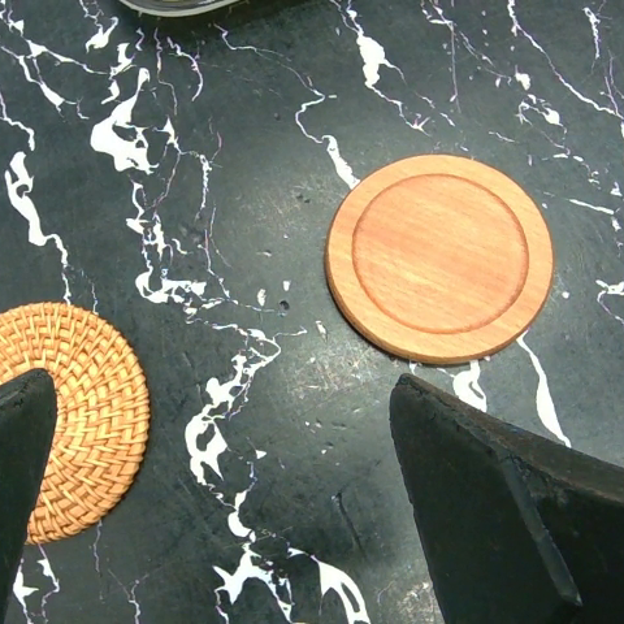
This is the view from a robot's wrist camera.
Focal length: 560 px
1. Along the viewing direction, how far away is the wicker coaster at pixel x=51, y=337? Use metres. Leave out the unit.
0.240
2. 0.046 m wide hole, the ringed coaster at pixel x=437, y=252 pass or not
No
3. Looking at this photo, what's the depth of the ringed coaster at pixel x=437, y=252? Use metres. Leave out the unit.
0.228
